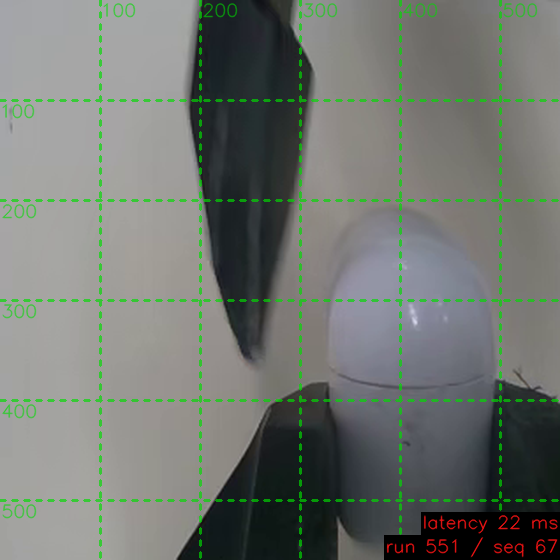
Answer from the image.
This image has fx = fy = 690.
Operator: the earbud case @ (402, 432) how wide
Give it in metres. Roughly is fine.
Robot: around 0.02 m
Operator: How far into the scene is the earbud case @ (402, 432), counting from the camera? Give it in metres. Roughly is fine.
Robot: around 0.08 m
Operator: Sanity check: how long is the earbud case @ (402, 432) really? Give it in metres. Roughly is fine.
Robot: around 0.04 m
